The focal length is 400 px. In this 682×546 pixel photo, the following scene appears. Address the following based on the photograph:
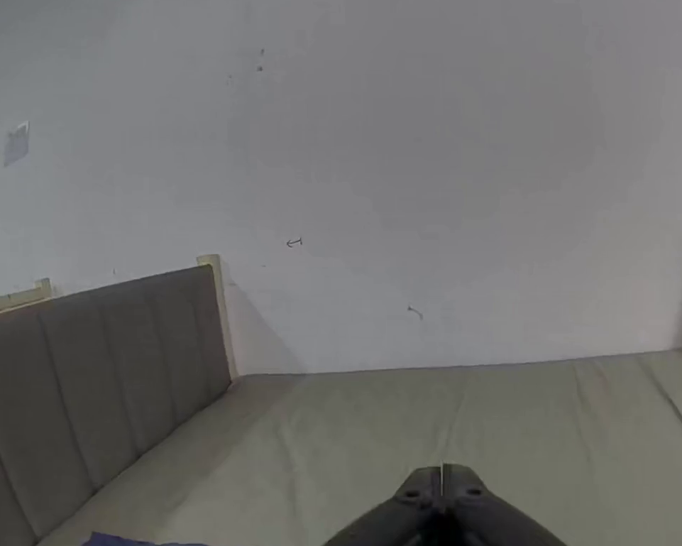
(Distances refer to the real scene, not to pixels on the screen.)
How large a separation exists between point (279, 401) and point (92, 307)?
509mm

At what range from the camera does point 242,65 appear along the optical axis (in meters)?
1.16

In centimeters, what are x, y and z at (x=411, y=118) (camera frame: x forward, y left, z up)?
(105.7, -18.0, 42.8)

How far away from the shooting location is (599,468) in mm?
492

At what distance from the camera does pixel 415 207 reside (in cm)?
108.0

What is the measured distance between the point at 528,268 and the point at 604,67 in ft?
2.15

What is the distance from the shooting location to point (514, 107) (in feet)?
3.23

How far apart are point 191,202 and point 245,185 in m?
0.20

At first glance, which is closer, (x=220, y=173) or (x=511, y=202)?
(x=511, y=202)

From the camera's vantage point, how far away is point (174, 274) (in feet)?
3.33

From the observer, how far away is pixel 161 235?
1283mm

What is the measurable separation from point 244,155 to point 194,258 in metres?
0.35

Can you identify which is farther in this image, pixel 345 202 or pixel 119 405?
pixel 345 202

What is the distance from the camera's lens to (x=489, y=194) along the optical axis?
1.03 meters

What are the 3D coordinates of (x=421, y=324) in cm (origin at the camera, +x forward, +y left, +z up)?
(110.9, -22.3, -14.3)

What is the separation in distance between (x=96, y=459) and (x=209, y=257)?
0.69m

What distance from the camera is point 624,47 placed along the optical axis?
872 millimetres

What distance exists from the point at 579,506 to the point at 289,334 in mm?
929

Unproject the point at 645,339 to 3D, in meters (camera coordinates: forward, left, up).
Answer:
(0.947, -0.894, -0.191)

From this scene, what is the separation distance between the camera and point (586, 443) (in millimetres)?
574

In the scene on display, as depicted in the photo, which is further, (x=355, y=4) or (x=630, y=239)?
(x=355, y=4)
